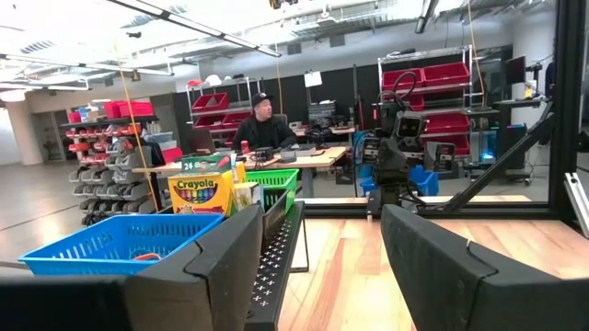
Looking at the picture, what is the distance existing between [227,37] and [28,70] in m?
3.037

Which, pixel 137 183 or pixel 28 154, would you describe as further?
pixel 28 154

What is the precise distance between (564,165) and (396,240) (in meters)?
0.758

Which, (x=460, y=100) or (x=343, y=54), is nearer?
(x=460, y=100)

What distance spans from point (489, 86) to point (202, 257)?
4979 millimetres

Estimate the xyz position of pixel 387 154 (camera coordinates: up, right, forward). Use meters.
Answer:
(0.028, 0.179, 0.585)

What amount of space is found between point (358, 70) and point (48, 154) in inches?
211.79

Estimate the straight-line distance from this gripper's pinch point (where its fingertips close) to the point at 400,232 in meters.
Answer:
0.029

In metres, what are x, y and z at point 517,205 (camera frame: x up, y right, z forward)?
(-0.090, 0.531, 0.709)

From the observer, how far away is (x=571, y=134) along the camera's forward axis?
0.609 m

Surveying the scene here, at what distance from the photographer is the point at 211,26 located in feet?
14.663

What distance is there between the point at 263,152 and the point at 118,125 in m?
1.470

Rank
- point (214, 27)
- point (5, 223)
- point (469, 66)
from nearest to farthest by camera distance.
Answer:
1. point (5, 223)
2. point (469, 66)
3. point (214, 27)

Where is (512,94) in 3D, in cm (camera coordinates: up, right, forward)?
(90.8, 263.8, 361.4)

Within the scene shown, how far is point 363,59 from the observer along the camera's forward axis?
487.5 centimetres

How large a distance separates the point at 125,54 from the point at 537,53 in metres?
6.220

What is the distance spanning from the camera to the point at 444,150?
59.1 centimetres

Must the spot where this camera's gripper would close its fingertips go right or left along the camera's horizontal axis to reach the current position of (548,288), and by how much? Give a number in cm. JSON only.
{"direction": "right", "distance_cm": 2.7}

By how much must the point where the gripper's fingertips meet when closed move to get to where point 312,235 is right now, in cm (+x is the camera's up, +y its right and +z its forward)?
(-14.5, 2.7, 61.3)

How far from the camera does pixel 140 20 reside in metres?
4.188

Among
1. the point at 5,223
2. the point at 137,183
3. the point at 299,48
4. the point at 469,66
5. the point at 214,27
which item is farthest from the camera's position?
the point at 299,48

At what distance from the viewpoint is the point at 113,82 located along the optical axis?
16.534ft

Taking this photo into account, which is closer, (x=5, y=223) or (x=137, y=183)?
(x=137, y=183)

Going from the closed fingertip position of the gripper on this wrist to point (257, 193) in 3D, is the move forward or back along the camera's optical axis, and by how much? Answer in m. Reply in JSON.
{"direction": "forward", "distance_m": 0.266}

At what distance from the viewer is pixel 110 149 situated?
2780 millimetres

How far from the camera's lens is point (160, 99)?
16.986 feet

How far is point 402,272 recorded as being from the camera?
9.0cm
